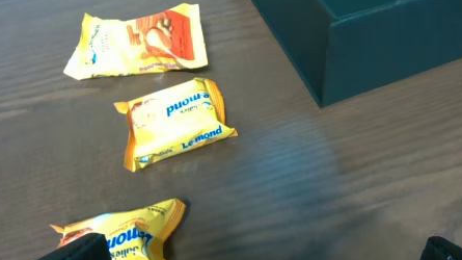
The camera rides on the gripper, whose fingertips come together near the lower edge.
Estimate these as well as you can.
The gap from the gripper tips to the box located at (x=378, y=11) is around 0.168 m.
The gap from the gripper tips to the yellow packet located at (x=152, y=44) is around 0.233 m.
